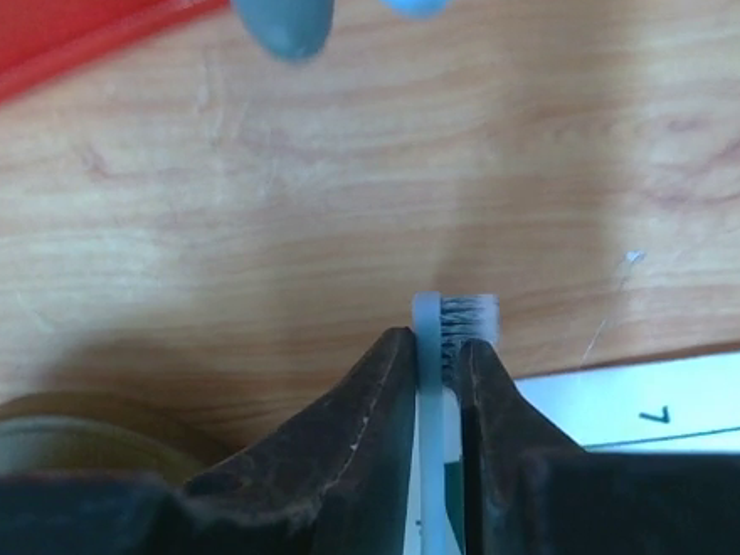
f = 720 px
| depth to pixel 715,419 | 15.4 centimetres |
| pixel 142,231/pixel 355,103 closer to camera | Pixel 355,103 |
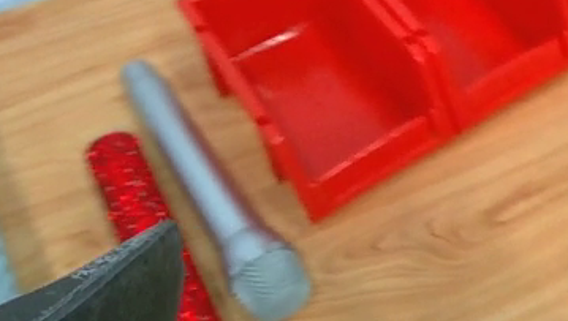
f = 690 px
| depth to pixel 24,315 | 9.9 centimetres |
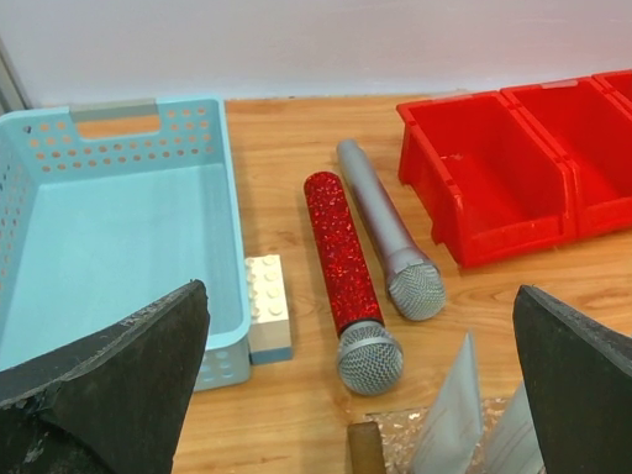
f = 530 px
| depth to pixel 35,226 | 53.9 centimetres |
